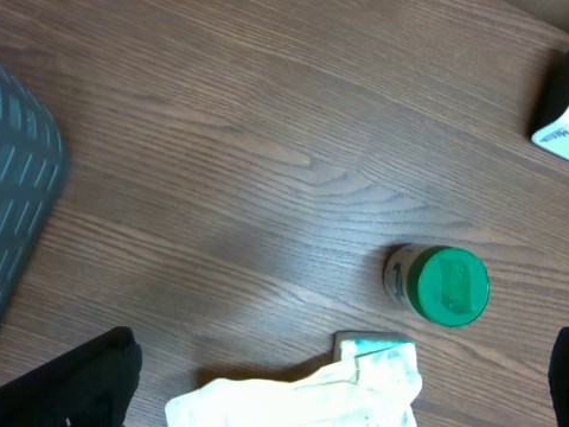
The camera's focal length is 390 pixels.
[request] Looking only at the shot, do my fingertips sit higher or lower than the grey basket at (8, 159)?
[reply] lower
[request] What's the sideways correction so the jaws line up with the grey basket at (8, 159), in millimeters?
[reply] 191 to the left
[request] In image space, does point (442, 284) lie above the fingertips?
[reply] yes
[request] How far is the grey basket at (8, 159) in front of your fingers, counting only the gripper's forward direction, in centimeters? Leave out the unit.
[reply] 14.9
